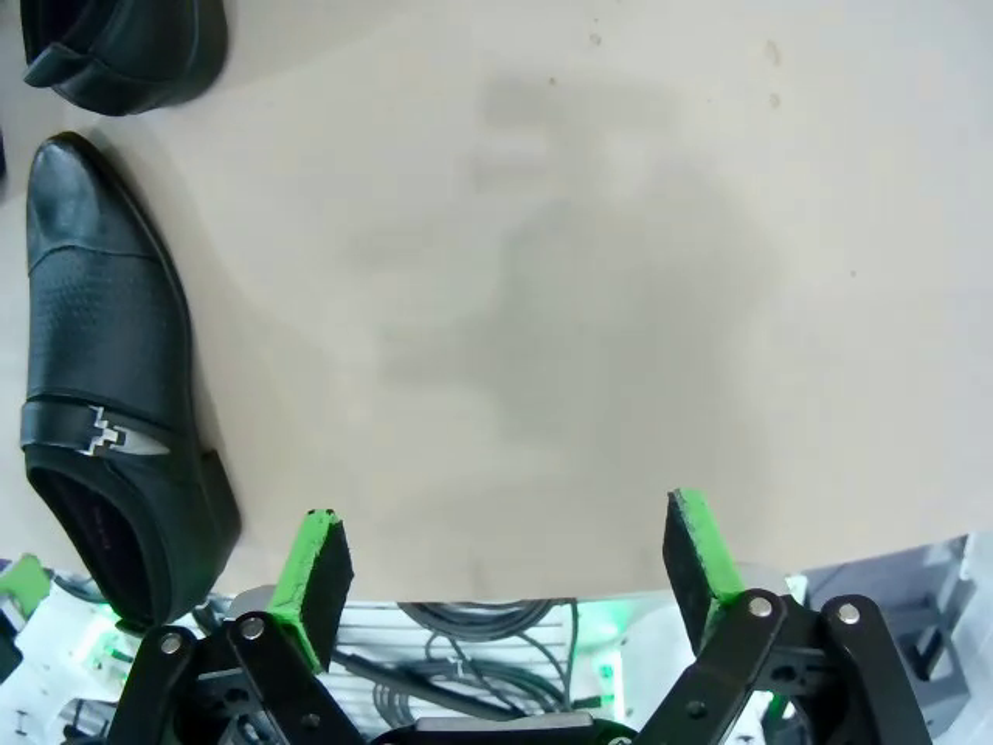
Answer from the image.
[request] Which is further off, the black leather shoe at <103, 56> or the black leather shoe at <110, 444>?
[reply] the black leather shoe at <110, 444>
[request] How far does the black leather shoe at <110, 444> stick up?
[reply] 8.9 cm
